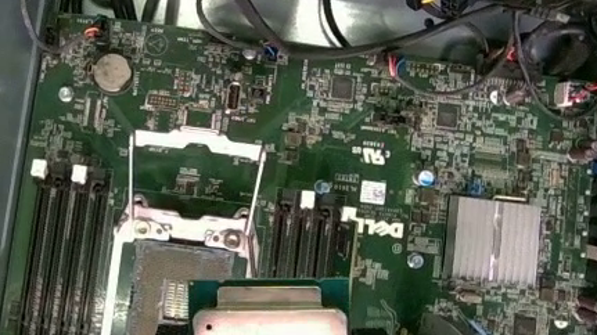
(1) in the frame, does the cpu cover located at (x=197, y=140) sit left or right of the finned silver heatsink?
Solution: left
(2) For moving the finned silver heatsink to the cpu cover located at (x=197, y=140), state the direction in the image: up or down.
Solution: up
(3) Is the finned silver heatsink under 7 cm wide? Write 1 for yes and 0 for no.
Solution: 1
